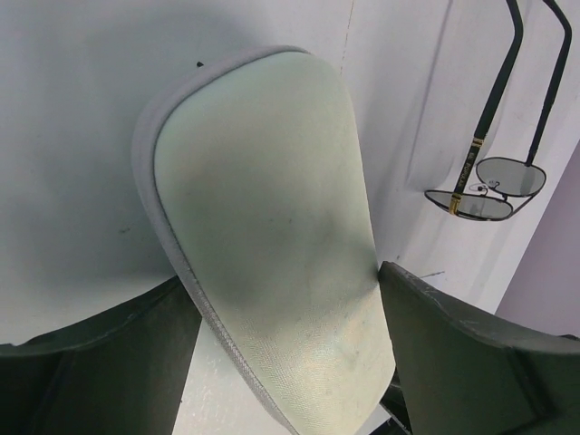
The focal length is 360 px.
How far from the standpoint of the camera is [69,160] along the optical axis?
100mm

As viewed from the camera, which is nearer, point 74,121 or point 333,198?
point 74,121

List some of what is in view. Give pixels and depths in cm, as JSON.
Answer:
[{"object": "beige case", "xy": [272, 227], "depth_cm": 10.2}, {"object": "sunglasses", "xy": [489, 186], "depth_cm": 28.3}]

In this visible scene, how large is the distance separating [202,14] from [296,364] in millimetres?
120

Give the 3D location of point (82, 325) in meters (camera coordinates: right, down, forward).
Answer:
(-0.051, 0.025, 0.084)

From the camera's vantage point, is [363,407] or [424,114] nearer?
[363,407]

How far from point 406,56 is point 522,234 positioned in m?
0.53

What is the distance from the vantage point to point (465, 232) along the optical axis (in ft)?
1.22

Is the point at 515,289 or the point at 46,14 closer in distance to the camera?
the point at 46,14

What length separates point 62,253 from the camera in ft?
0.36

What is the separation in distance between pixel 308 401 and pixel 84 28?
138mm

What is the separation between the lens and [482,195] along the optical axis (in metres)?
0.27

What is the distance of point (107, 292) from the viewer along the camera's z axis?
4.86 inches

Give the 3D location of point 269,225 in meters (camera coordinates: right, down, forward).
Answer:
(-0.007, 0.001, 0.101)

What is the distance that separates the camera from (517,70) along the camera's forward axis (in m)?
0.30

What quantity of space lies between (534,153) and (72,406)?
0.36 meters

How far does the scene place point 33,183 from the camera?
0.10 m

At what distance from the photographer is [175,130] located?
8.2cm
